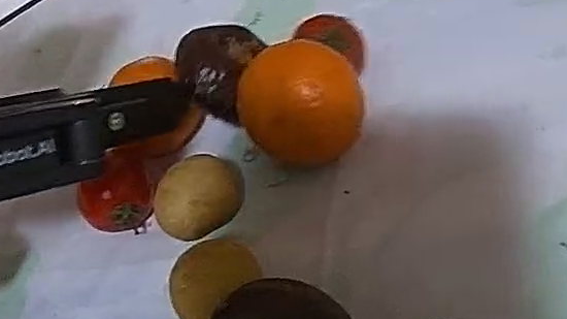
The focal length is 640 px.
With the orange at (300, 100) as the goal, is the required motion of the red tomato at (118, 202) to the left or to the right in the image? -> right
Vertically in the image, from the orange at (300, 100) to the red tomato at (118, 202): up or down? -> down
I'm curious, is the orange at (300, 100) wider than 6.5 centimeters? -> no
